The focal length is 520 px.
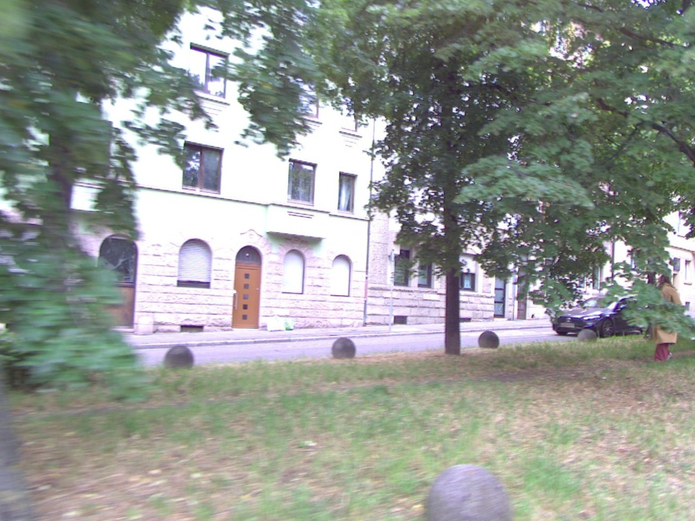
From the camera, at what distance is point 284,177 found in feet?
63.3

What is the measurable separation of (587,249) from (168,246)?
41.6 feet

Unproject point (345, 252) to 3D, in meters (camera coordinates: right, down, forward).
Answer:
(-0.09, -0.29, 20.97)

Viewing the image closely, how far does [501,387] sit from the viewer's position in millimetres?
6805

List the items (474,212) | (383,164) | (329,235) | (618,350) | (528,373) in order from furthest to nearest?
(329,235) > (618,350) > (383,164) > (474,212) > (528,373)

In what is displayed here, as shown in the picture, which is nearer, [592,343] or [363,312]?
[592,343]

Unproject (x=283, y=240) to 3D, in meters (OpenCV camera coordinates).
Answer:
(-2.40, -0.73, 19.55)

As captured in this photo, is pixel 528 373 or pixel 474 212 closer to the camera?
pixel 528 373

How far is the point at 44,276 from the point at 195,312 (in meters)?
15.9

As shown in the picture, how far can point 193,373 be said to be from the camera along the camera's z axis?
299 inches

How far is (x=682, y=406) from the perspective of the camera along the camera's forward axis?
5.93m

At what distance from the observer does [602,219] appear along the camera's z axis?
649 centimetres

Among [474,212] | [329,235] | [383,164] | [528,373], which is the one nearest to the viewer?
[528,373]

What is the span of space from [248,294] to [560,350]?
11.4m

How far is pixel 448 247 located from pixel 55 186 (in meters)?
6.94

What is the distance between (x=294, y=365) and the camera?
8326mm

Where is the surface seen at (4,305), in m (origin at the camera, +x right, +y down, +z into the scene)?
(-1.49, 0.19, 2.24)

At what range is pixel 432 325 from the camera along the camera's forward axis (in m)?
21.1

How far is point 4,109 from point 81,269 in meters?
0.74

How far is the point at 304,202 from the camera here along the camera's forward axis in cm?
1980

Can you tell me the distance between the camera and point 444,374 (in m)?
7.91

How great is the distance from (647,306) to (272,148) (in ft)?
15.0

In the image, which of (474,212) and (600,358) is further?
(600,358)
